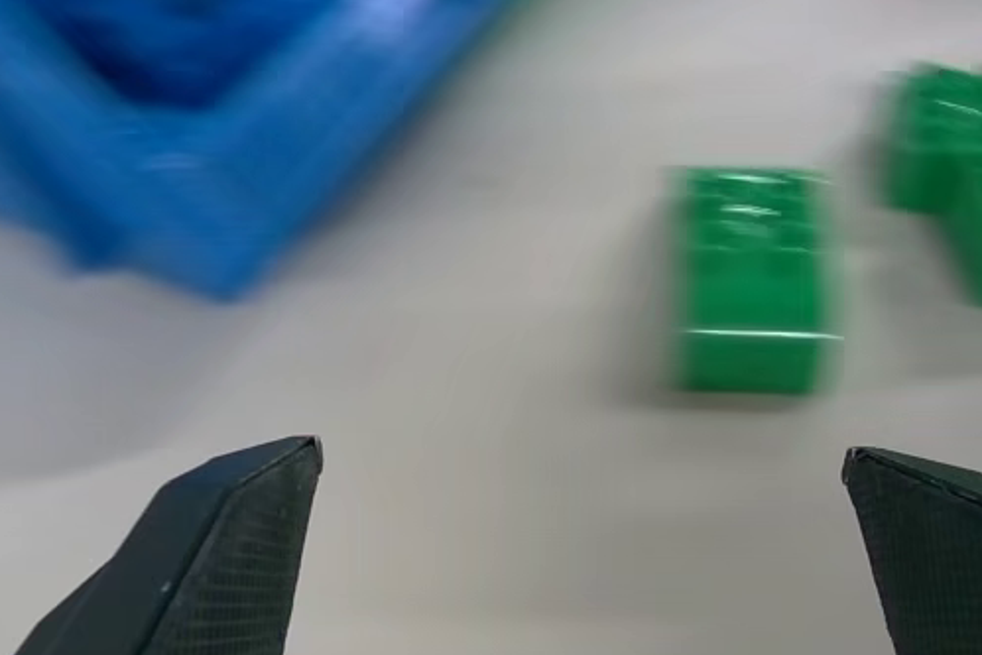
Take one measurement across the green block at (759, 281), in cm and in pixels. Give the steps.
True size ≈ 2.9 cm
Endpoints: (680, 283), (822, 281)
Apparent size = √((822 - 680)² + (283 - 281)²) = 142 px
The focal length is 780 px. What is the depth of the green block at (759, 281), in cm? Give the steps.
Distance = focal length · true size / apparent size = 780 · 2.9 / 142 = 15.9 cm
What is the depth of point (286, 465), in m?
0.089
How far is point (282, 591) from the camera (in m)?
0.088
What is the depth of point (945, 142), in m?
0.185
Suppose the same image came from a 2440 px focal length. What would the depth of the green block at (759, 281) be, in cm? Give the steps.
Distance = focal length · true size / apparent size = 2440 · 2.9 / 142 = 49.8 cm
